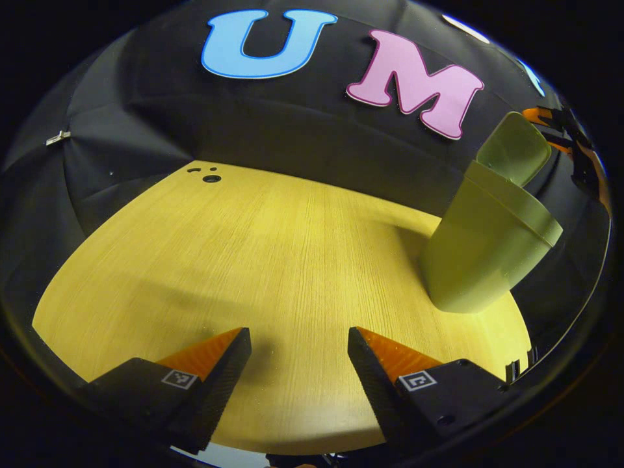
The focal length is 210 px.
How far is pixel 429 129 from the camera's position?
1.449 ft

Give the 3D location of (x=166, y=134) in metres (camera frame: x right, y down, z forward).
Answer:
(-0.464, -0.381, 0.484)

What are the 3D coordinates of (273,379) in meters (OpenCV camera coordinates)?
(-0.038, 0.184, 0.176)

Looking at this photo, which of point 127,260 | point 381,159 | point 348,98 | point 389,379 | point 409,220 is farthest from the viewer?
point 409,220

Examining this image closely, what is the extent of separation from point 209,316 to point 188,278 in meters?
0.08

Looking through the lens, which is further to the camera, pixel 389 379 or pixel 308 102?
pixel 308 102

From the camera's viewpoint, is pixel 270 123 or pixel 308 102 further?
pixel 270 123

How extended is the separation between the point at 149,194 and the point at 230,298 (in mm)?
402

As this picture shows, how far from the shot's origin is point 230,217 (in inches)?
16.23

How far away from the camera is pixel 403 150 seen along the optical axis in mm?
512

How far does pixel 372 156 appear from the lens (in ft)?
1.80

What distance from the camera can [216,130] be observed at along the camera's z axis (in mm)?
509

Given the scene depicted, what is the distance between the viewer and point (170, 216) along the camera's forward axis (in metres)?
0.36

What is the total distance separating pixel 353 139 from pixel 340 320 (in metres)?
0.51

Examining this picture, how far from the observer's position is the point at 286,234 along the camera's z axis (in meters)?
0.41

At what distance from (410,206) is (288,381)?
0.67 metres

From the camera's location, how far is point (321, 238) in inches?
16.97

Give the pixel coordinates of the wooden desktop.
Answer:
(270, 260)
